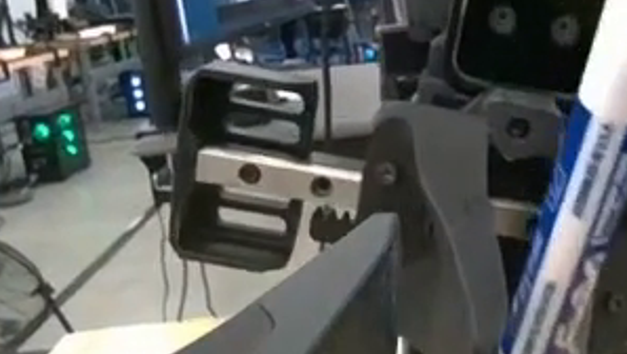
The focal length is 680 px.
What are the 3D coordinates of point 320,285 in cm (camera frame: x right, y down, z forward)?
(0.1, 1.2, 8.1)

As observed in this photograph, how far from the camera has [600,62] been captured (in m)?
0.076

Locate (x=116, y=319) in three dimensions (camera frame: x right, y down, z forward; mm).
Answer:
(-702, 516, 2760)

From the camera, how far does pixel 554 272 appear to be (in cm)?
9.2

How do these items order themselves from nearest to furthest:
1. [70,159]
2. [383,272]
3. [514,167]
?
[383,272] → [514,167] → [70,159]

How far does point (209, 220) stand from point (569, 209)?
0.144m

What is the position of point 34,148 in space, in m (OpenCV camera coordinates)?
(-1.710, -0.195, 4.702)

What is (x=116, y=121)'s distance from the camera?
5772 mm

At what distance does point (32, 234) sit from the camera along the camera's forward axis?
3760 millimetres

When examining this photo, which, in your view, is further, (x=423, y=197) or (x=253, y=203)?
(x=253, y=203)

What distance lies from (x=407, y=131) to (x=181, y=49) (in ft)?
2.590

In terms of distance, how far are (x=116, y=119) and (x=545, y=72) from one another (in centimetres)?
579.4

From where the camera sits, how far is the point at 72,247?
349.8 cm

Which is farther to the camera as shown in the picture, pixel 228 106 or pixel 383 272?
pixel 228 106

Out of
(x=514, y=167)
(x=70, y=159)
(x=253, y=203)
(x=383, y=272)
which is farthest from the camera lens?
(x=70, y=159)

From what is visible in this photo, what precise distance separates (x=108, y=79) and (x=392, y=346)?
5.792 meters

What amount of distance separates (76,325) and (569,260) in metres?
2.868

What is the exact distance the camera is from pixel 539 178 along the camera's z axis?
7.51 inches

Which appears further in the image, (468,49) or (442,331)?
(468,49)

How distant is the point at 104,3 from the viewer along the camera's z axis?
5.370 metres

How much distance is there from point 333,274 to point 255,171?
0.122 m

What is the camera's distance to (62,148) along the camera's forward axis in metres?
4.754

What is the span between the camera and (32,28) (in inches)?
204.06
